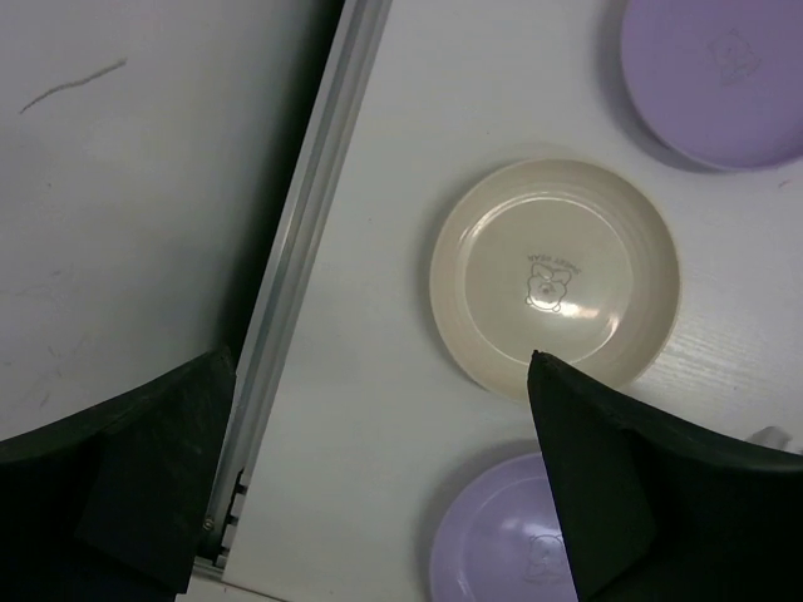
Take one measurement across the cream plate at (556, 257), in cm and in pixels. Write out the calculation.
Actual size ≈ 19.6 cm
Opposite edges: (431, 292), (676, 259)
Size in the image = √((676 − 431)² + (292 − 259)²) = 247 px
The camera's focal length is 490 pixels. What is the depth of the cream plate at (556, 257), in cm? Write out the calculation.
Distance from the camera = focal length × actual size / size in the image = 490 × 19.6 / 247 = 38.9 cm
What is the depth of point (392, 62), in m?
0.407
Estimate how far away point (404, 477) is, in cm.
41.5
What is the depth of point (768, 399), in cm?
40.7
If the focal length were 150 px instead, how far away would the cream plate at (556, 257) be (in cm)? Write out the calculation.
Distance from the camera = focal length × actual size / size in the image = 150 × 19.6 / 247 = 11.9 cm
